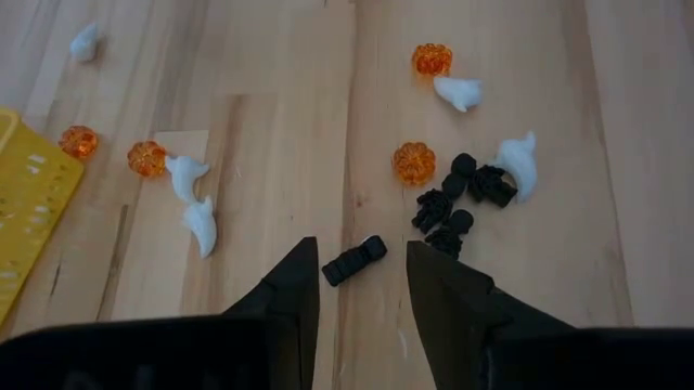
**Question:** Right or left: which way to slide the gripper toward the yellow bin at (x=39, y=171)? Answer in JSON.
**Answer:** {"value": "left"}

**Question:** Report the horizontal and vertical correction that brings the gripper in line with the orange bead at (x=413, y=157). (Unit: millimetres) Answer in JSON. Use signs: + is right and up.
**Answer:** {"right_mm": 24, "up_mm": 11}

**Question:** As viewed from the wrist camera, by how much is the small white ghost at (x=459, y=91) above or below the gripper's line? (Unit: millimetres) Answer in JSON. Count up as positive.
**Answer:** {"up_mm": 45}

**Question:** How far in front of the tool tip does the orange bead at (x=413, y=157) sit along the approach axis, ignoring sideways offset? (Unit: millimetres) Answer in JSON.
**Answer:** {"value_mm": 88}

